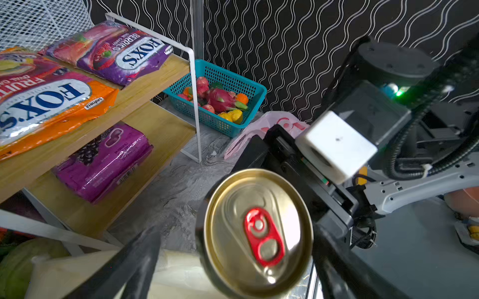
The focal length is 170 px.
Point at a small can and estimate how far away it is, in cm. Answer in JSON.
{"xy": [255, 227], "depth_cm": 8.1}
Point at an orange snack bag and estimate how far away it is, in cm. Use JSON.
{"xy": [52, 99], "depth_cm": 18.0}
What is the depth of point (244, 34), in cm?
64.1
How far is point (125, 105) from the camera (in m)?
0.23
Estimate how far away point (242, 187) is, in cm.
8.9
